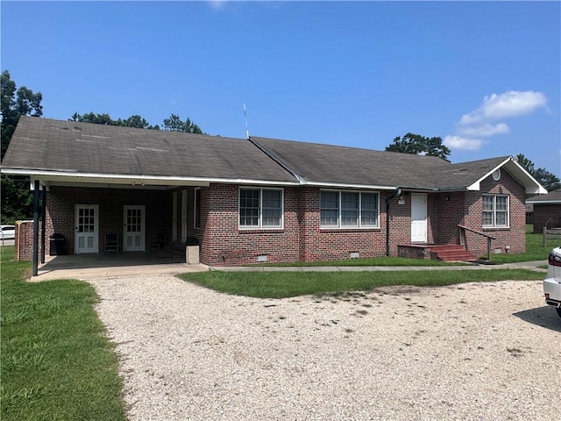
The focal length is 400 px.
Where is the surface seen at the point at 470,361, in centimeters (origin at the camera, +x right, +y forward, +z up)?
(233, 493, -186)

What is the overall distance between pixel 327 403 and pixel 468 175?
51.7 ft

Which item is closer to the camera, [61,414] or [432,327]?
[61,414]

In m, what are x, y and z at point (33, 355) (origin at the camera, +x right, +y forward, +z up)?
(-2.94, 4.79, -1.73)

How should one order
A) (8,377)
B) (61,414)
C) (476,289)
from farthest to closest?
(476,289) → (8,377) → (61,414)

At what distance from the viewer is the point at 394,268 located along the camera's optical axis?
13016mm

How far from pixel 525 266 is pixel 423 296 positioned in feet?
24.7

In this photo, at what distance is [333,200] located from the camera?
15.1 m

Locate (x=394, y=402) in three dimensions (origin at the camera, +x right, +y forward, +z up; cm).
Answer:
(109, 384, -183)

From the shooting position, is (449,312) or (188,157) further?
(188,157)

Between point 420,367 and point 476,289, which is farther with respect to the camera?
point 476,289

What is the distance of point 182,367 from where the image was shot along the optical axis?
4.64 m

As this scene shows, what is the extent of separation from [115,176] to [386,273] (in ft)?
27.2

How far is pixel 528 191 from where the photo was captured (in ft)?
61.6

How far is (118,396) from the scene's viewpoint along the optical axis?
381 cm

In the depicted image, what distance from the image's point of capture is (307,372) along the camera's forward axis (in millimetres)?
4539

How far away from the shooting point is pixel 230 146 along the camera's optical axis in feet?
57.4

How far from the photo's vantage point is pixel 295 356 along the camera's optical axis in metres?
5.03

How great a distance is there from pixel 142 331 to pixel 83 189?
12.9m

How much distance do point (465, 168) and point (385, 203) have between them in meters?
5.20

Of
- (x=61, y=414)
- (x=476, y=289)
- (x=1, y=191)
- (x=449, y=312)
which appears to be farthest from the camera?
(x=1, y=191)

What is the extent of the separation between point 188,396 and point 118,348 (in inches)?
70.3

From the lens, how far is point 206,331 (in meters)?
6.08
